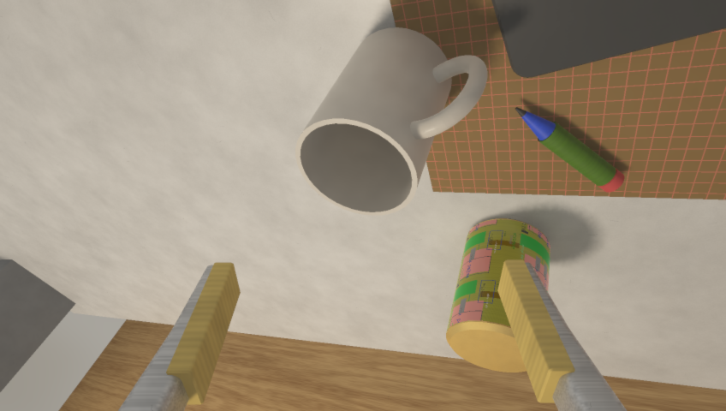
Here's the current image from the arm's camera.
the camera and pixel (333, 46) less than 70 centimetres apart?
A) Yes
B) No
A) Yes

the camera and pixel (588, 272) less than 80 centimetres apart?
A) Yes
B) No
A) Yes

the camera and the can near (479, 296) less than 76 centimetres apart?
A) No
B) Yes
B) Yes

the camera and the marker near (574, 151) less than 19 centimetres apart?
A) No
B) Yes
A) No

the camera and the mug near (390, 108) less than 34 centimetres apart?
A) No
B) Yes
B) Yes

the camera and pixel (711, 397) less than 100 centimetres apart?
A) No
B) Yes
B) Yes

